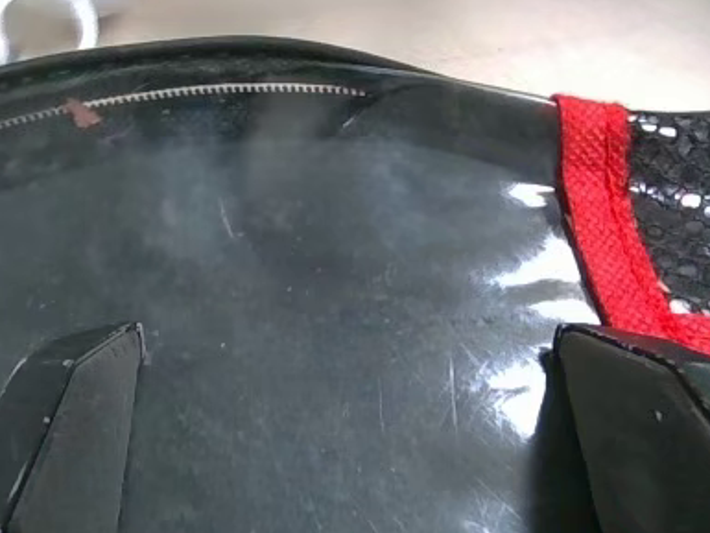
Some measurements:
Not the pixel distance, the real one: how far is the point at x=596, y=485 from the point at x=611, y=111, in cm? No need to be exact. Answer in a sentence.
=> The actual distance between the point at x=596, y=485 and the point at x=611, y=111 is close to 6 cm.
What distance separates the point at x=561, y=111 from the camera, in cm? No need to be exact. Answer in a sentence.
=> Seen from the camera, the point at x=561, y=111 lies at a depth of 13 cm.
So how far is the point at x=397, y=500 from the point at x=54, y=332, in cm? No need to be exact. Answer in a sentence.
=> The distance separating the point at x=397, y=500 and the point at x=54, y=332 is roughly 6 cm.
